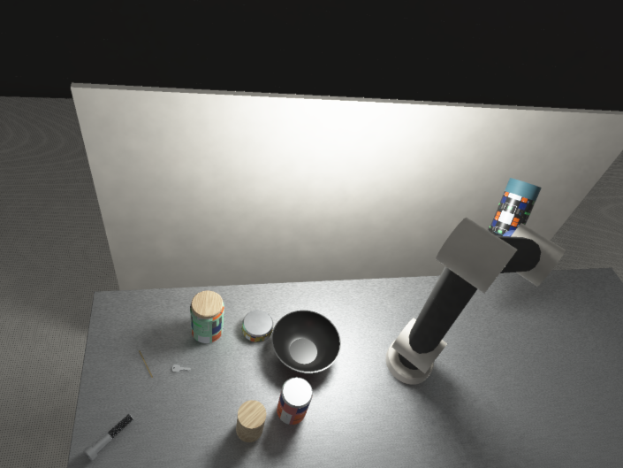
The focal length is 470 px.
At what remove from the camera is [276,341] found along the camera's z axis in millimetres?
1244

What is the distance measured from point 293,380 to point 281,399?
0.164 ft

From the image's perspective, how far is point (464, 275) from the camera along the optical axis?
85.3cm

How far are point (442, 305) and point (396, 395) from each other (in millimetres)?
380

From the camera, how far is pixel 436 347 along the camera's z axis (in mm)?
1179

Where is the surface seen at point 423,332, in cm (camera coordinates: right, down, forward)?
(26.5, 23.2, 109.7)

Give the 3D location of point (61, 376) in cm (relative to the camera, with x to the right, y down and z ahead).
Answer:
(-107.0, 61.0, 200.2)

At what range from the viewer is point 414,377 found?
48.75 inches

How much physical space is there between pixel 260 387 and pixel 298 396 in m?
0.153

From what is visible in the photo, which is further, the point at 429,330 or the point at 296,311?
the point at 296,311

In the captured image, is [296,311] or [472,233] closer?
[472,233]

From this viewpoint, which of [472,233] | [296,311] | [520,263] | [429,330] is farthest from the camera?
[296,311]

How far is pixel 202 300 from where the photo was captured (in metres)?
1.180

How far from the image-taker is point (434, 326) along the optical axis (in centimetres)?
105.4

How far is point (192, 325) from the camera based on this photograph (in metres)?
1.209

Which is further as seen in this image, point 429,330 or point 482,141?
point 482,141

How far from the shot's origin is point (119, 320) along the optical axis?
1.253 meters

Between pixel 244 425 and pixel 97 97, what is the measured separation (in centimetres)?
87.4

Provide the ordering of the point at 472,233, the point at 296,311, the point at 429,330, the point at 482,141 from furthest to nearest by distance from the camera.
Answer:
the point at 482,141 > the point at 296,311 > the point at 429,330 > the point at 472,233

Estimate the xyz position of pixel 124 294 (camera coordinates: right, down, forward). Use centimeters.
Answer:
(-52.4, 16.9, 130.9)

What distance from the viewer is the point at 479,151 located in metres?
1.552

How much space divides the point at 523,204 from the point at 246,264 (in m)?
0.992

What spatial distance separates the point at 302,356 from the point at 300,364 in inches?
1.10
